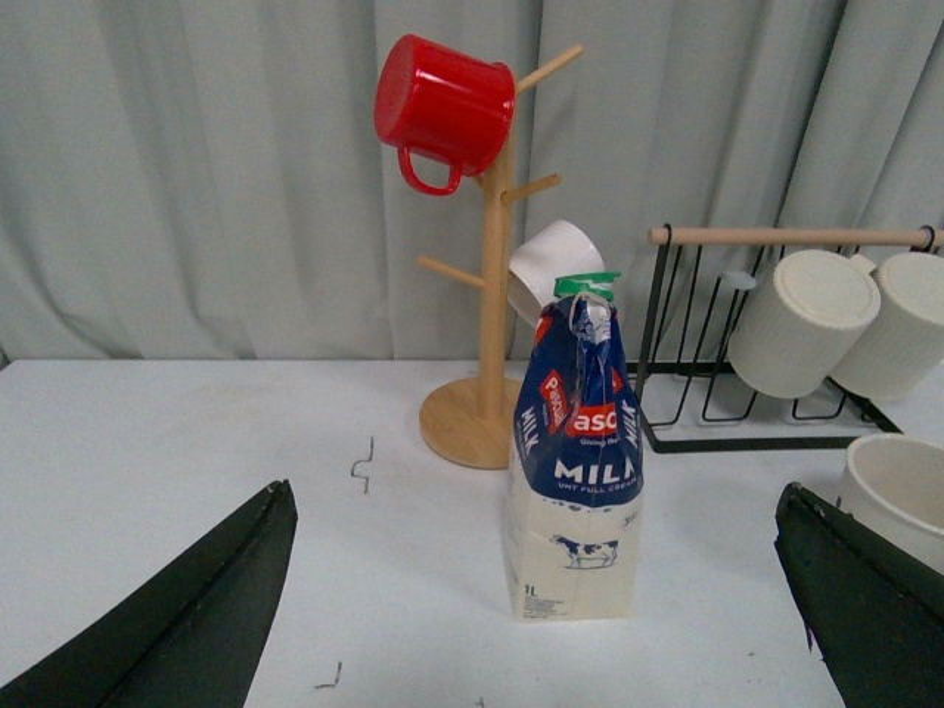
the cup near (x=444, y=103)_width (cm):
9
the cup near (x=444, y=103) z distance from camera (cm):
36
